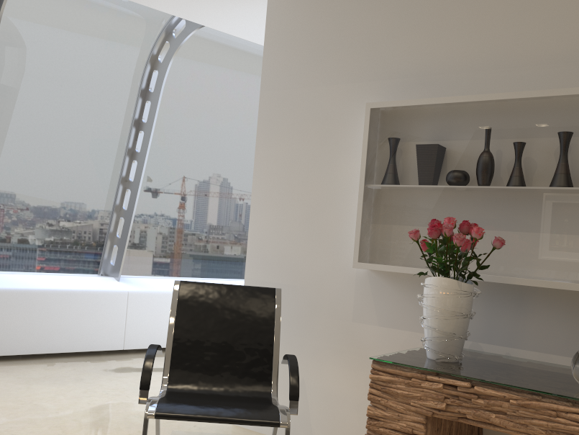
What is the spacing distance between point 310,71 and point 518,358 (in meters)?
2.08

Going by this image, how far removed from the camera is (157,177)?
21.6 ft

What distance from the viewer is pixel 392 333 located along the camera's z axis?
3.58 metres

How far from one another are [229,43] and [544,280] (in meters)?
4.29

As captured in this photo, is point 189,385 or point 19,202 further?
point 19,202

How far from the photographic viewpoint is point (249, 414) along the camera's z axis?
2.85m

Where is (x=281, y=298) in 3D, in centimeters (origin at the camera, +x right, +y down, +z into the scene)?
(-5, 51, 402)

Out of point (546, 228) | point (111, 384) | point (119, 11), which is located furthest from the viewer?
point (119, 11)

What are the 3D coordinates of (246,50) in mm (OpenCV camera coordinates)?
(-440, -1688, 6512)

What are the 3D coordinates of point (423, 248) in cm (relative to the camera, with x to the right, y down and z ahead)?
(61, 14, 295)

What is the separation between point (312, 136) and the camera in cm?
399

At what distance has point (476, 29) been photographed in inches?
136

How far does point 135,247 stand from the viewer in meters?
6.66

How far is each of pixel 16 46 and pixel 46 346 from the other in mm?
2613

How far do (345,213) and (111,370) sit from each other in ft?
9.21

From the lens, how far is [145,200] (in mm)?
6568

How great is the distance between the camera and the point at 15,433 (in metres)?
3.58

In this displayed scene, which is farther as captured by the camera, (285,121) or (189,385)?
(285,121)

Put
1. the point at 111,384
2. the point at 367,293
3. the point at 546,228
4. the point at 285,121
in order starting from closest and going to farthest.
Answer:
the point at 546,228, the point at 367,293, the point at 285,121, the point at 111,384

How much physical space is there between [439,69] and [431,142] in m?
0.47

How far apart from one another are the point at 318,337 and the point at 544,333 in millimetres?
1282

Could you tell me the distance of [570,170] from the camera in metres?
2.97
